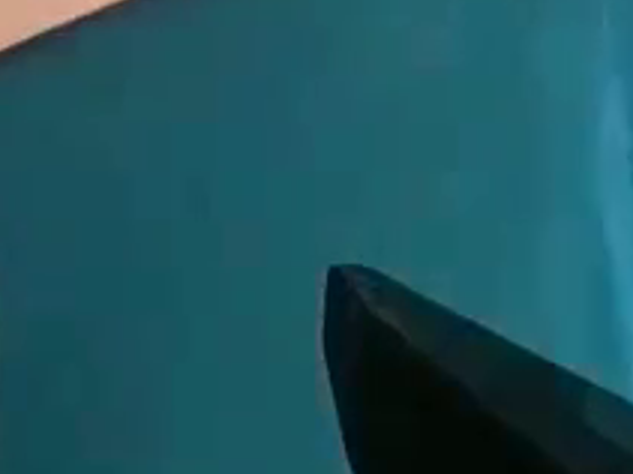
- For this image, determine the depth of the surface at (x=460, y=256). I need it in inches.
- 6 inches.
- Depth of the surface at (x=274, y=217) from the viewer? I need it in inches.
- Maybe 6 inches.
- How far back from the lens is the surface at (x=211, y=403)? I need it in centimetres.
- About 14 centimetres from the camera.
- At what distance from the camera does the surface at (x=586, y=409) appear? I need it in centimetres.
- 8 centimetres.
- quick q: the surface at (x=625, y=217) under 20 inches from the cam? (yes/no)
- yes
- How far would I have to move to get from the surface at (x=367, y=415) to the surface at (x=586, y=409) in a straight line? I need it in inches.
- Best guess: 1 inch.
